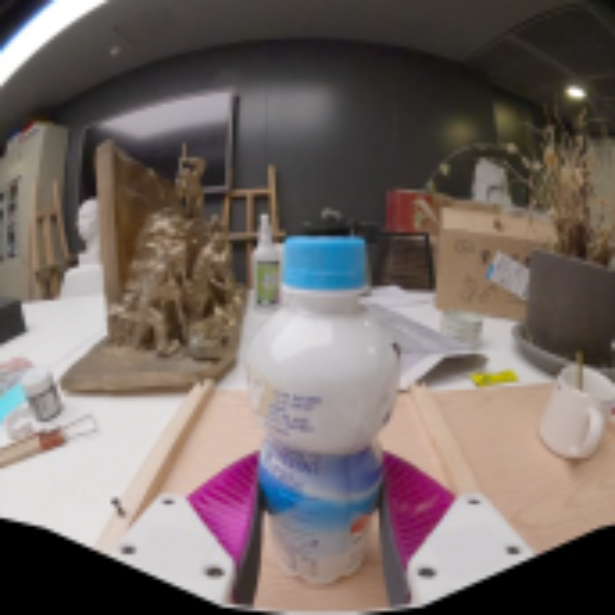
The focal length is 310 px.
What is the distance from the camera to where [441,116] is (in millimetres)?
2103

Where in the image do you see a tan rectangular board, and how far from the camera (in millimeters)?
(548, 473), 204 millimeters

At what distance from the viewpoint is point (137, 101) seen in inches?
79.92

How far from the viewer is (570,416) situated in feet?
0.707

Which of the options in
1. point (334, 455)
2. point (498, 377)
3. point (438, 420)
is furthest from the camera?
point (498, 377)

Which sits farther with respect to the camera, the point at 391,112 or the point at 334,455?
the point at 391,112

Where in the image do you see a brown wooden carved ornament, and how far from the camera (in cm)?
[169,294], 42.0 cm

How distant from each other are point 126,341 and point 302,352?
1.557ft

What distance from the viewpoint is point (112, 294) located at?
0.467m

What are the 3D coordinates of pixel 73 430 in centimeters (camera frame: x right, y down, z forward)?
(-29.7, 14.4, 28.1)

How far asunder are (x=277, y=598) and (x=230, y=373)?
0.343 metres

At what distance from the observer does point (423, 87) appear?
2037 millimetres

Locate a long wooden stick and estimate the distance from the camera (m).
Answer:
[159, 455], 0.242 m

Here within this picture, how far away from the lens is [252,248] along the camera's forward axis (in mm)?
2432

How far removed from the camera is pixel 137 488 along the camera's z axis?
0.196 m

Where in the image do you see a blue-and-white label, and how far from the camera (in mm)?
[320,491], 100 mm

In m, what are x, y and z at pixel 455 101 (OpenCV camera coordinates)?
(1.259, -1.863, 2.059)

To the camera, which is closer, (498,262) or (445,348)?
(445,348)

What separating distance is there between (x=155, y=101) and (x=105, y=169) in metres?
2.502

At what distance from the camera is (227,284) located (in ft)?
2.125

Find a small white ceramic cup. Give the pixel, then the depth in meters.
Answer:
(577,412), 0.207 meters

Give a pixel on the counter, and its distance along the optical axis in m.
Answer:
(84, 473), 0.218 m

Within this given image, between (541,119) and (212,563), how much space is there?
13.443 feet
